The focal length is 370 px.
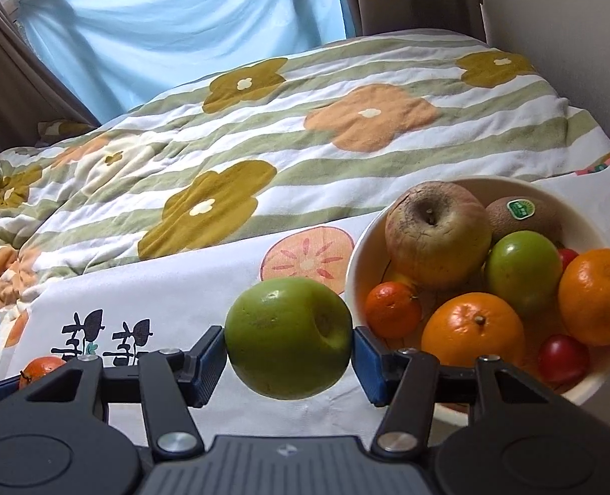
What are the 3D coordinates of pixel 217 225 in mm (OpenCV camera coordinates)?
(-152, -39, 646)

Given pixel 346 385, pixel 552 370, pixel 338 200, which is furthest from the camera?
pixel 338 200

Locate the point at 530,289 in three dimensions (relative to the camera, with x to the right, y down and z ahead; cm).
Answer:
(13.4, 2.5, 19.2)

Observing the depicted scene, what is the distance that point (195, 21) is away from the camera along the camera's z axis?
1.25 m

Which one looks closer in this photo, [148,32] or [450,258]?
[450,258]

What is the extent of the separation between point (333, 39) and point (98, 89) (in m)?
1.05

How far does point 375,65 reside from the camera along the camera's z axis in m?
0.93

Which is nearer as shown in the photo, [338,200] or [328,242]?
[328,242]

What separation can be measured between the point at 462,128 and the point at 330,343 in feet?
2.29

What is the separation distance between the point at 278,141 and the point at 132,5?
40.51 inches

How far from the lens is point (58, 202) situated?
36.31 inches

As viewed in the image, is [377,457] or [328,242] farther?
[328,242]

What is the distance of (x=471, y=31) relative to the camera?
1159 millimetres

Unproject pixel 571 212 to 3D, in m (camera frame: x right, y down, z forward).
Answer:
(0.206, -0.026, 0.234)

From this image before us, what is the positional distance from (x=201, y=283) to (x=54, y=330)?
0.600ft

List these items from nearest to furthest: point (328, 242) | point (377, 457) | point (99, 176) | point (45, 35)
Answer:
point (377, 457) < point (328, 242) < point (99, 176) < point (45, 35)

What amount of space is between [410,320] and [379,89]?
77.2 cm

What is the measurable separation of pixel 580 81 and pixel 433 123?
20.97 inches

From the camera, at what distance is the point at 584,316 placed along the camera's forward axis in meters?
0.16

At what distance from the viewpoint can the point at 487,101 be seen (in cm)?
71.7

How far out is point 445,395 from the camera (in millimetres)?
90

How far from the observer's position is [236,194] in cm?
69.6

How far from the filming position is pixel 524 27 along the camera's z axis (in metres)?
0.89
